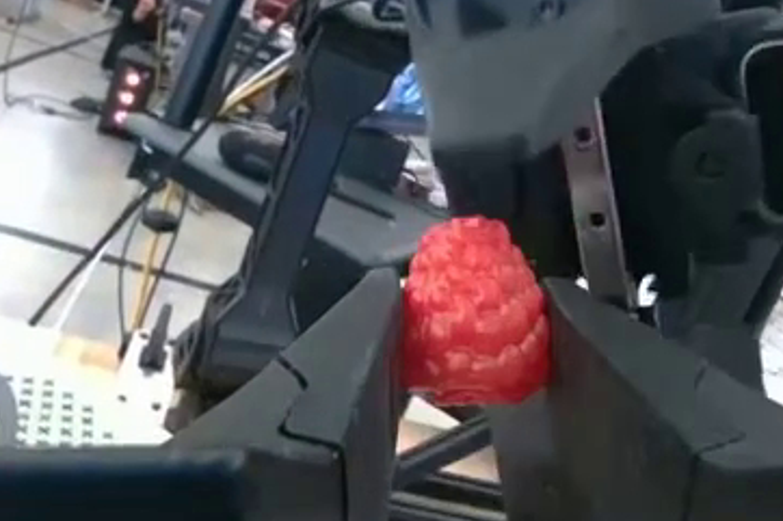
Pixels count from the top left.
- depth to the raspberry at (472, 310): 9.1 centimeters.
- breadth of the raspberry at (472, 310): 1.9 centimeters.
